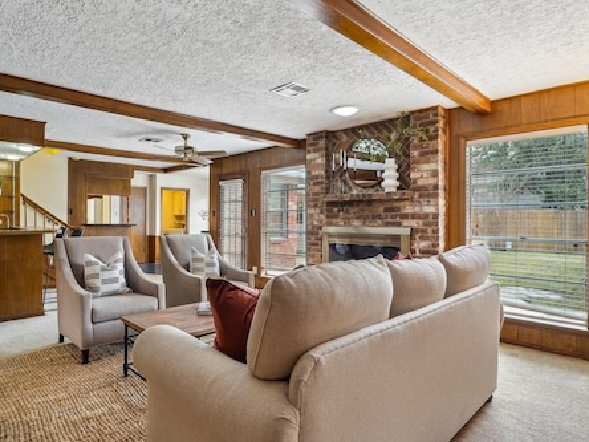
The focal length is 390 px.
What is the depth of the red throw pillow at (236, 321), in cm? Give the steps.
Edges: (232, 282), (233, 359)
True span ≈ 29.5 cm
Apparent span = √((233 - 232)² + (359 - 282)²) = 77 px
Distance = focal length × true span / apparent span = 390 × 29.5 / 77 = 149.4 cm
